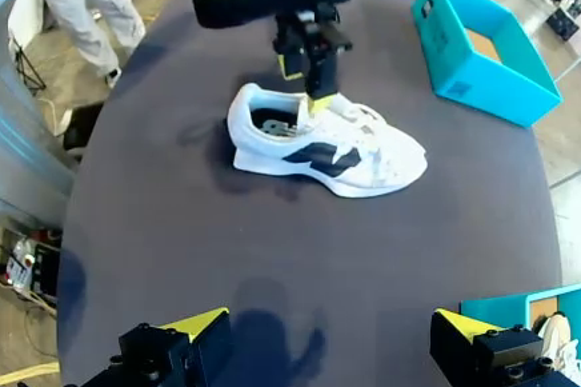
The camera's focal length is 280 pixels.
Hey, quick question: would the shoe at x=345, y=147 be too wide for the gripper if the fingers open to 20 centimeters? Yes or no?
no
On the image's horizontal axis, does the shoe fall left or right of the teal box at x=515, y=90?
left
